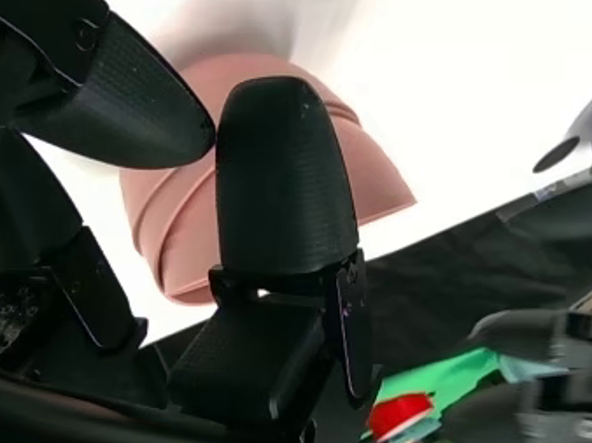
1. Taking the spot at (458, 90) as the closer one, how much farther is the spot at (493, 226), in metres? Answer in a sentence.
The difference in camera distance, the spot at (493, 226) minus the spot at (458, 90), is 0.494 meters.
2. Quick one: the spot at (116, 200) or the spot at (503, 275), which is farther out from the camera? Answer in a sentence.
Of the spot at (503, 275) and the spot at (116, 200), the one farther from the camera is the spot at (503, 275).
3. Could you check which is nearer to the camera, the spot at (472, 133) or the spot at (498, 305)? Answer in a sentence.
Of the spot at (472, 133) and the spot at (498, 305), the shallower in depth is the spot at (472, 133).
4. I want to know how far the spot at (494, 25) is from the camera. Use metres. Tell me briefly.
The spot at (494, 25) sits 0.447 meters from the camera.
